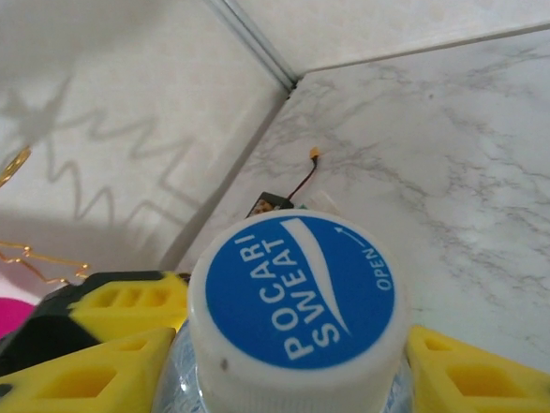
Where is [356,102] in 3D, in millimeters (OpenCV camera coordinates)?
(131, -167, 588)

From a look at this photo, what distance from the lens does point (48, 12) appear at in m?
0.563

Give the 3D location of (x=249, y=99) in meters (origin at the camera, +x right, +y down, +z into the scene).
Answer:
(-0.054, -0.230, 0.793)

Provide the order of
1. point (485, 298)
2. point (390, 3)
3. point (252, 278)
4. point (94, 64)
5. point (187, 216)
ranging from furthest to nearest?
point (187, 216) → point (94, 64) → point (390, 3) → point (485, 298) → point (252, 278)

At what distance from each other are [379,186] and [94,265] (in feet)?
1.709

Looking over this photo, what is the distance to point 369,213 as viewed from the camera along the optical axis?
44.0 centimetres

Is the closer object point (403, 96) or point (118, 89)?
point (403, 96)

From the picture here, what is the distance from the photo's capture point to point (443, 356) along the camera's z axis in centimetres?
7.4

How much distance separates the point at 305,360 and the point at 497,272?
0.312 metres

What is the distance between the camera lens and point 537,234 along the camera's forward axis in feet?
0.997

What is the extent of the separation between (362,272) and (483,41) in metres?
0.524

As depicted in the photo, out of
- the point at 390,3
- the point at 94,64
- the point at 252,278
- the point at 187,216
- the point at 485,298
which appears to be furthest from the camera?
the point at 187,216

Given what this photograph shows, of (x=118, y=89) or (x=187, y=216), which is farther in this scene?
(x=187, y=216)

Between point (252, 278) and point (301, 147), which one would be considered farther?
point (301, 147)

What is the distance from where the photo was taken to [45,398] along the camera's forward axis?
0.202 feet

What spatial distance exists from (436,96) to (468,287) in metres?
0.267

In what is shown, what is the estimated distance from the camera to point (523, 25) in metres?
0.437

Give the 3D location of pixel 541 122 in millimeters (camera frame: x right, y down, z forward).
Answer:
(263, -83, 357)

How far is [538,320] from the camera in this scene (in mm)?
271

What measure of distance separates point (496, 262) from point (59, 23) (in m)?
0.675

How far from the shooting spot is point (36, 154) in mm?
588

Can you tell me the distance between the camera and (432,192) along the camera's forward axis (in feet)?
1.302
